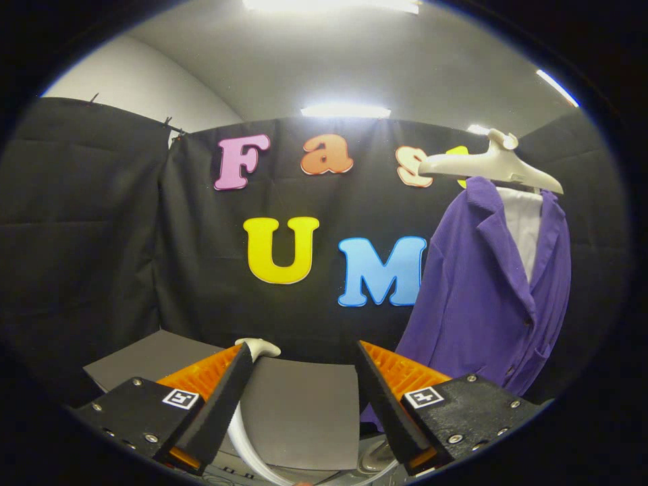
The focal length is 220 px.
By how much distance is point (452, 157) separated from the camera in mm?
328

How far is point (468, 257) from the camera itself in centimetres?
28.5

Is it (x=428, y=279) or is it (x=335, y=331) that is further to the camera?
(x=335, y=331)

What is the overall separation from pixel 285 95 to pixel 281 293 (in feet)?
8.415

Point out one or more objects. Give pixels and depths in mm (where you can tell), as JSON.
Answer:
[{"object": "white hanger", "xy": [492, 165]}, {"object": "purple jacket", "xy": [478, 297], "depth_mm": 274}, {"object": "black cloth wall", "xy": [86, 229]}, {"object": "grey tabletop", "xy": [304, 405], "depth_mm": 266}]

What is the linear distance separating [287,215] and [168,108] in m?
1.392

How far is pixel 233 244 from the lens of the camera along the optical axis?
2.895 feet

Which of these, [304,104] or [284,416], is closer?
[284,416]

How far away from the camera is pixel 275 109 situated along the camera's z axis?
234.4 cm

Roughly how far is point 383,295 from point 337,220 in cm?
38.9

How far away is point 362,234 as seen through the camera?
2.839 ft

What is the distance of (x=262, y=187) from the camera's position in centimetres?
91.5

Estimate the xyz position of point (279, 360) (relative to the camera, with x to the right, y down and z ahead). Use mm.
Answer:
(-92, 291, 409)

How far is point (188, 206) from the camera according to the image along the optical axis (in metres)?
0.860

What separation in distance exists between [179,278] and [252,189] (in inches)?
22.11

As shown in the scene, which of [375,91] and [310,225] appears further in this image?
[375,91]

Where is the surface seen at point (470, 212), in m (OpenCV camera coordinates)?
(0.234, -0.058, 0.294)

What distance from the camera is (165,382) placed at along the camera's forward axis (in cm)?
6.5
